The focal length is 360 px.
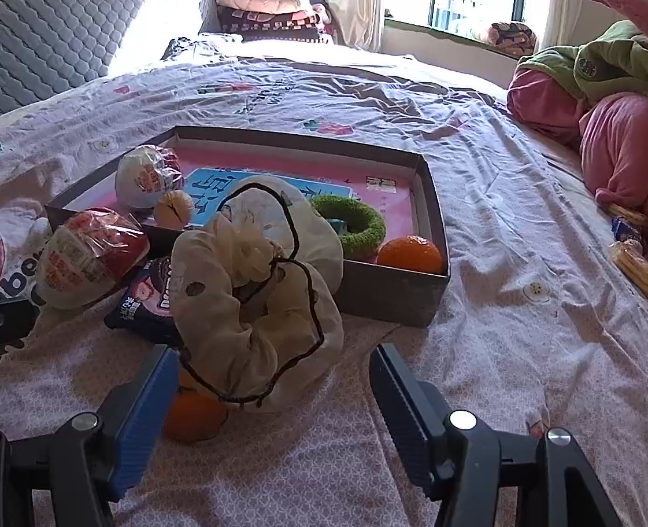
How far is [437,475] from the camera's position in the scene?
66mm

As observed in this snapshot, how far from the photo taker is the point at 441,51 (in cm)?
238.6

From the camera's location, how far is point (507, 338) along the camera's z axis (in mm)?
219

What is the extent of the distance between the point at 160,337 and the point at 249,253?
0.068 metres

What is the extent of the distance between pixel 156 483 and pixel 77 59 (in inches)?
43.57

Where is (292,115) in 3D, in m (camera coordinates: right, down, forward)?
(-0.046, -0.234, 0.529)

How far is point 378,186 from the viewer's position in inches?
14.01

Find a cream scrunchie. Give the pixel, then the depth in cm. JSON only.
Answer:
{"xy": [257, 309], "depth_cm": 17.0}

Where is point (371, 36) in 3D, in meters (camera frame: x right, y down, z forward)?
(0.412, -1.676, 2.252)

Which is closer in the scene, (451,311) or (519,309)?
(451,311)

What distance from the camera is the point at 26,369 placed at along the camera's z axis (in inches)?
5.75

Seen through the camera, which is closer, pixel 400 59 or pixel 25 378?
pixel 25 378

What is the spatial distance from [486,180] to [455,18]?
3.455 meters

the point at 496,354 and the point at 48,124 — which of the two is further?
the point at 48,124

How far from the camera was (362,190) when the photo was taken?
349 millimetres

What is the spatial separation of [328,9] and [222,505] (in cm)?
269.2

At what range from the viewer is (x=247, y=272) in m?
0.165

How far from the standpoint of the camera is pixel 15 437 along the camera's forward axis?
111 mm
